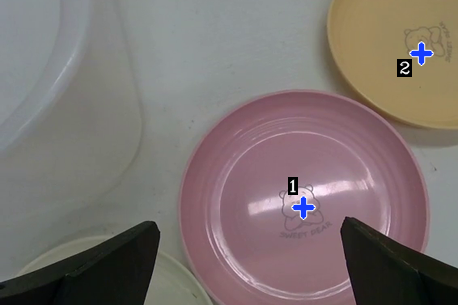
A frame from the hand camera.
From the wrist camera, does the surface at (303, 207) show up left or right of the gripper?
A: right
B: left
A
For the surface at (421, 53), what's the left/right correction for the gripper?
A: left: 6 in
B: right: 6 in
B
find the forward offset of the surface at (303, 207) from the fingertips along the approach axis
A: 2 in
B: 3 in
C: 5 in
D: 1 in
B
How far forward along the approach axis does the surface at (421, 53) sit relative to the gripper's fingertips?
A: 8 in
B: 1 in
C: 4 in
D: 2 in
A
